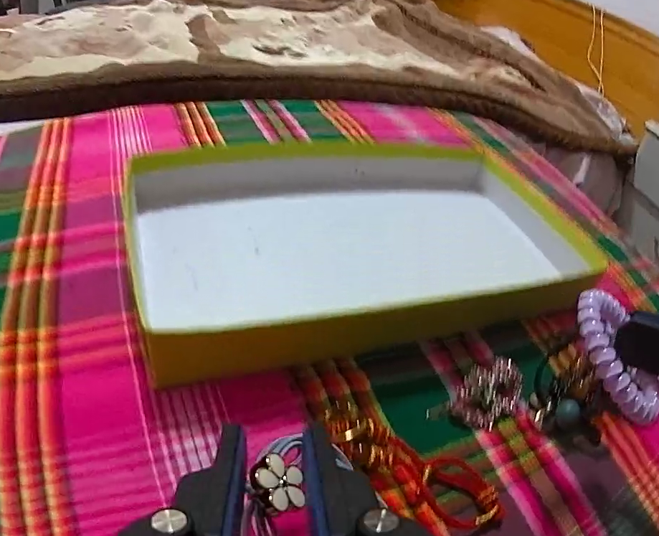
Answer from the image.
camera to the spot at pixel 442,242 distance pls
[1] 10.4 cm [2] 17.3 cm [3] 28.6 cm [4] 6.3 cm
[3] 28.6 cm
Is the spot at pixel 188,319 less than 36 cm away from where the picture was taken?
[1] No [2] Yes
[2] Yes
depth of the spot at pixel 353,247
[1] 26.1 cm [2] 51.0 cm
[1] 26.1 cm
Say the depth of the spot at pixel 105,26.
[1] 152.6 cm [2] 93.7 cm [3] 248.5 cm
[2] 93.7 cm
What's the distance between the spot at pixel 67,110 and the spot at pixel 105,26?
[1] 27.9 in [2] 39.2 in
[1] 27.9 in
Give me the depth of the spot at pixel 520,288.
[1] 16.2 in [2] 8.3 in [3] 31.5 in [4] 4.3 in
[2] 8.3 in
